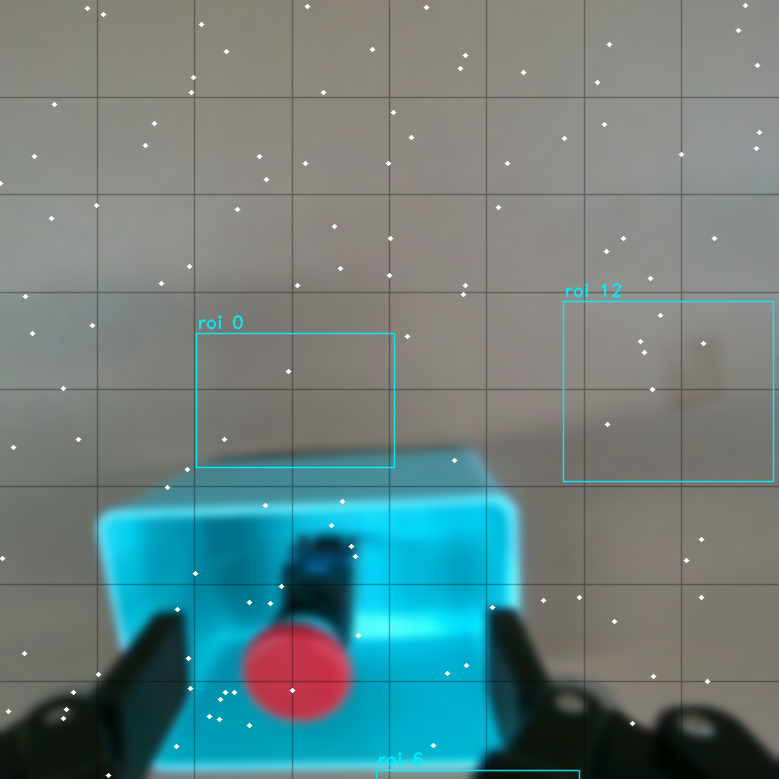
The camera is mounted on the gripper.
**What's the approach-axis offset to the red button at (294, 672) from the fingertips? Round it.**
The red button at (294, 672): 2 in.

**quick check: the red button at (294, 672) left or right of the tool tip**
Hmm, left.

